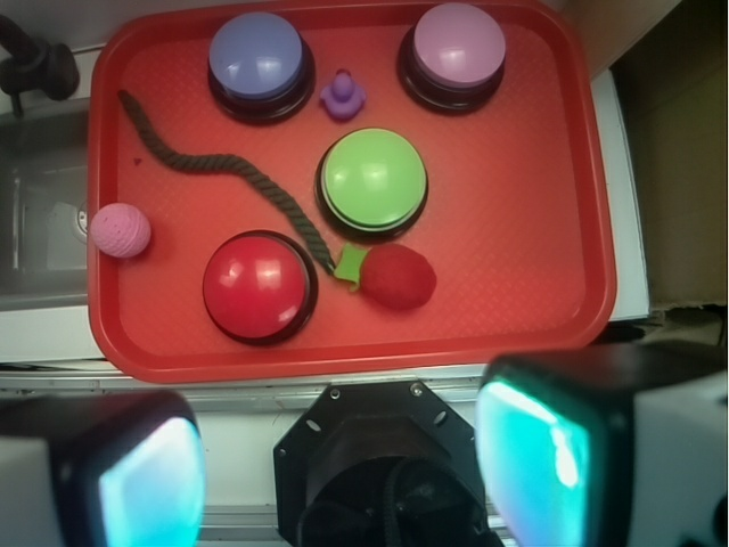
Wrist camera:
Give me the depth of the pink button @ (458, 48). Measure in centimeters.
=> 27.4 cm
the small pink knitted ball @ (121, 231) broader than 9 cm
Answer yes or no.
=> No
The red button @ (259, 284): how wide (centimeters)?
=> 7.9 cm
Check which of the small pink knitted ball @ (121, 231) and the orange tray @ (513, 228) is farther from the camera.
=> The orange tray
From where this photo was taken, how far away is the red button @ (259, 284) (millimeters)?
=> 253 mm
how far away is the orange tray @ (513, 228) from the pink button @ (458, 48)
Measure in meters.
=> 0.144 m
